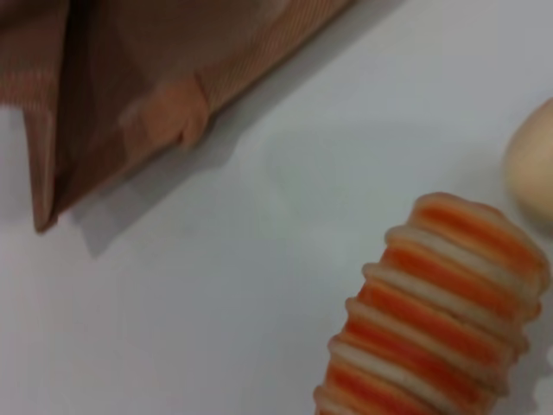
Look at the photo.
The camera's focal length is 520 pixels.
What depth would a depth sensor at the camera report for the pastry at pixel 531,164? Measured from the camera, the pastry at pixel 531,164 is 0.208m away.
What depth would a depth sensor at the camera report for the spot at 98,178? Measured from the camera, the spot at 98,178 is 0.294m away.
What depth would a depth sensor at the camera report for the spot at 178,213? Measured from the camera, the spot at 178,213 is 0.302m away.
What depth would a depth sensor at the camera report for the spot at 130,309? Measured from the camera, the spot at 130,309 is 0.295m away.
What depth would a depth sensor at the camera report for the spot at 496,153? Measured from the camera, the spot at 496,153 is 0.241m away.
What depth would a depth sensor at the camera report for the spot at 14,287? Measured from the camera, the spot at 14,287 is 0.335m away.
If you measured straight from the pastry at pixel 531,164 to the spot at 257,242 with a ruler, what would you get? The spot at 257,242 lies at a distance from the pastry at pixel 531,164 of about 0.136m.
